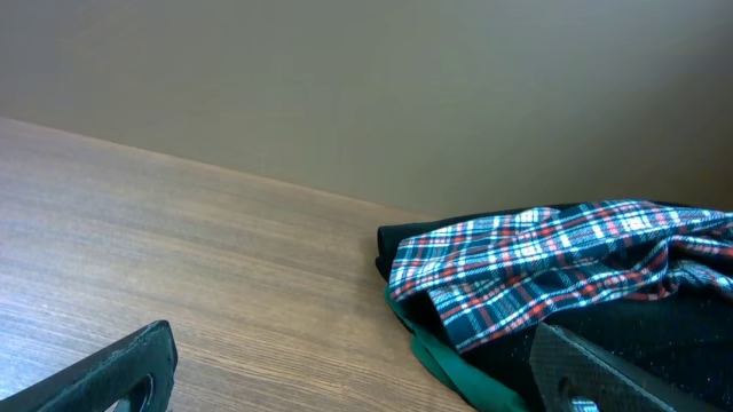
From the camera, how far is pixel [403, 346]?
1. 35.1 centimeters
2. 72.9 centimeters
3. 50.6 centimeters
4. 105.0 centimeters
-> 1
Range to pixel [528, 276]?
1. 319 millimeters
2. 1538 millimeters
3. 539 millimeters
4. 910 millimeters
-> 1
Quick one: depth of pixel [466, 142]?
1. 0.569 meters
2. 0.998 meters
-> 1
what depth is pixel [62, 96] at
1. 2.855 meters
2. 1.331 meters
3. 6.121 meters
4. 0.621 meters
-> 4
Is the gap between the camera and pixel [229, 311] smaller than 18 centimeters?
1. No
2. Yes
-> 1
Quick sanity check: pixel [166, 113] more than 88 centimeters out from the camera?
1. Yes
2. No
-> 2
